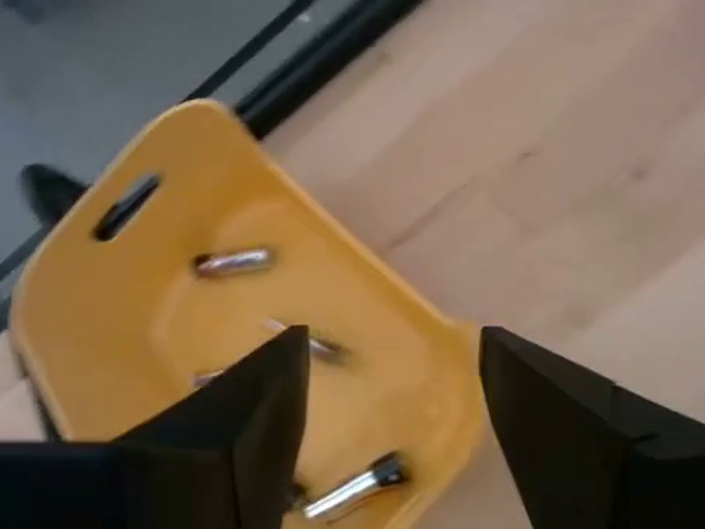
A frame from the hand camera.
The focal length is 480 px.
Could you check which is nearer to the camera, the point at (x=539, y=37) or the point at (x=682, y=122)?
the point at (x=682, y=122)
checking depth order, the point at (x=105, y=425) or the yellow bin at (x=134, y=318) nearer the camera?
the point at (x=105, y=425)
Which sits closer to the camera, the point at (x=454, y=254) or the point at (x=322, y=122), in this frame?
the point at (x=454, y=254)
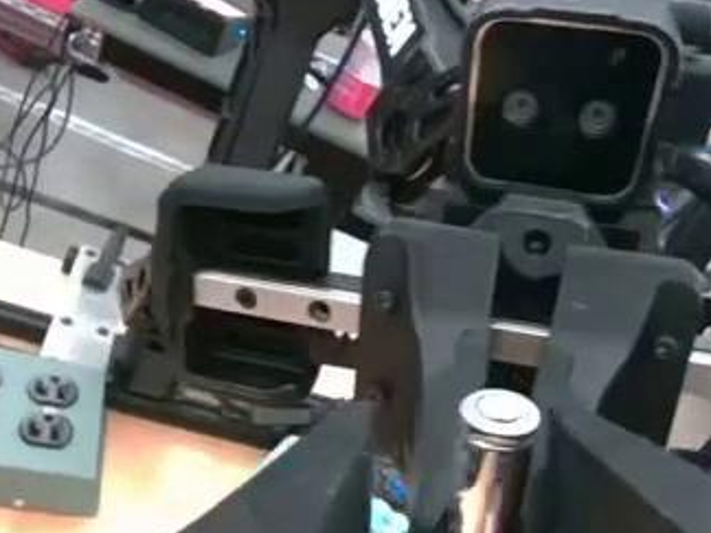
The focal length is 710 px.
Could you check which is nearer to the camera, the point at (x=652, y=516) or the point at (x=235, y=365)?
the point at (x=652, y=516)
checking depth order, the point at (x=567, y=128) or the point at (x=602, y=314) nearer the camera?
the point at (x=602, y=314)
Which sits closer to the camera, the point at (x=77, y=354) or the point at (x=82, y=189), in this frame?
the point at (x=77, y=354)
